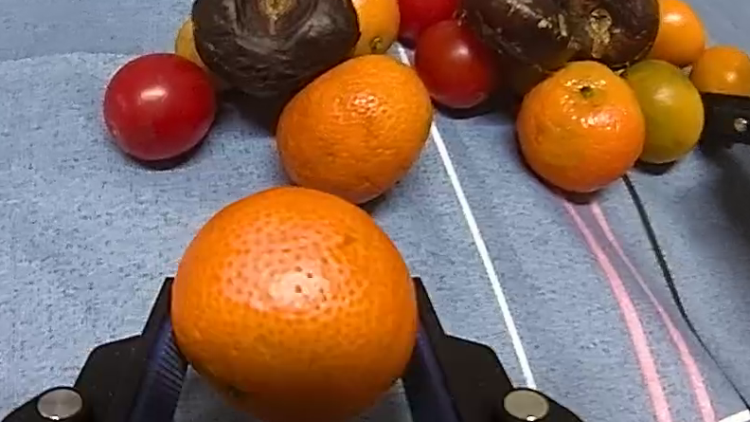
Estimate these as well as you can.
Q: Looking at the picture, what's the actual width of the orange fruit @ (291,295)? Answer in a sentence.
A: The orange fruit @ (291,295) is approximately 42 mm in width.
